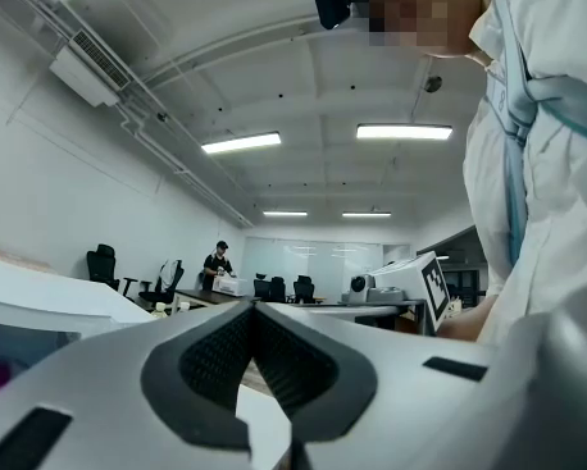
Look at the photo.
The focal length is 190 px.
Seen from the camera, of the spot at pixel (310, 104) and the spot at pixel (142, 122) the further one is the spot at pixel (310, 104).
Comparing how far the spot at pixel (363, 92) and the spot at pixel (224, 223) are from the camera, the farther is the spot at pixel (224, 223).
The z-distance from the camera to the spot at pixel (342, 226) is 585 centimeters.
From the viewpoint of this photo, the spot at pixel (328, 176) is 463 centimeters away.
Going straight from the spot at pixel (342, 226) to the spot at pixel (328, 176) covers 178 centimeters.
